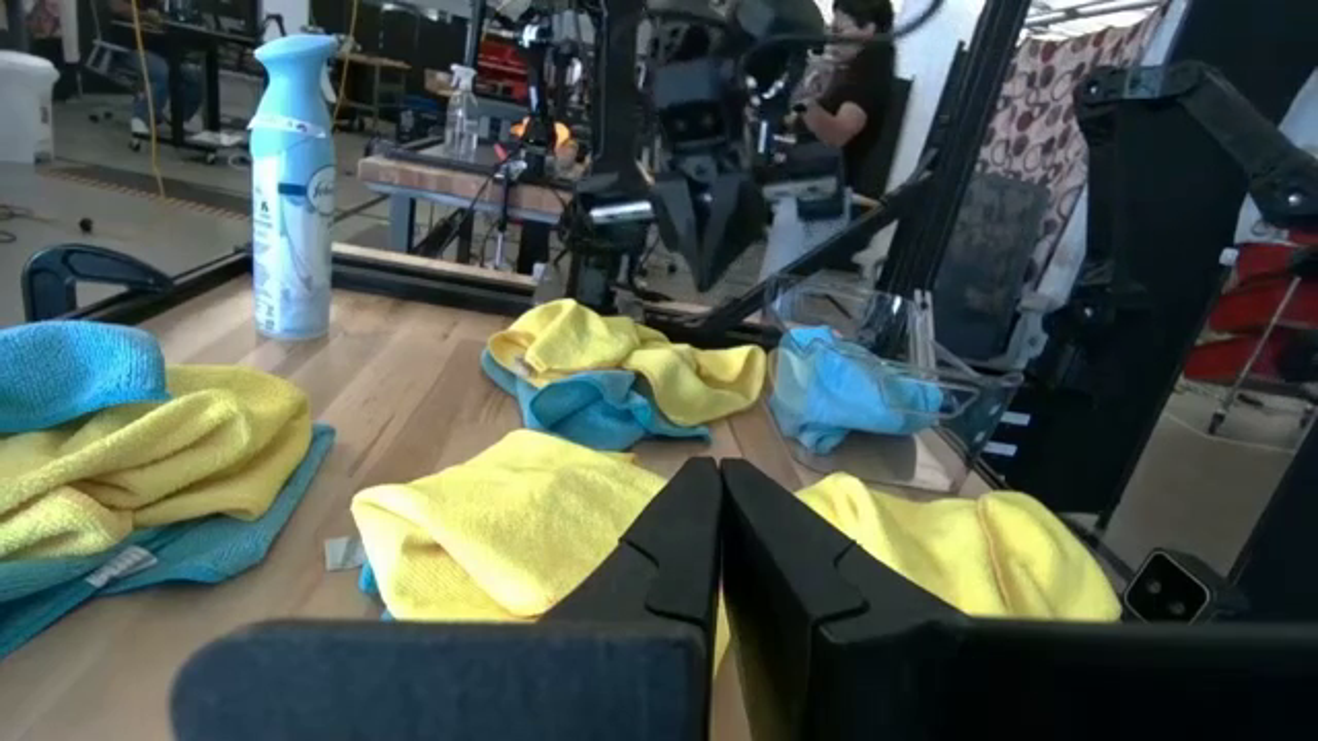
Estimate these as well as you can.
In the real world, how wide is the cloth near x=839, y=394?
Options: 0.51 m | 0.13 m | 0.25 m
0.13 m
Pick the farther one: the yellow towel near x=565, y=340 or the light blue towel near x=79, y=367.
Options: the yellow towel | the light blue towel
the yellow towel
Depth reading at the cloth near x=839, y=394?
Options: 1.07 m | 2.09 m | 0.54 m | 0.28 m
0.54 m
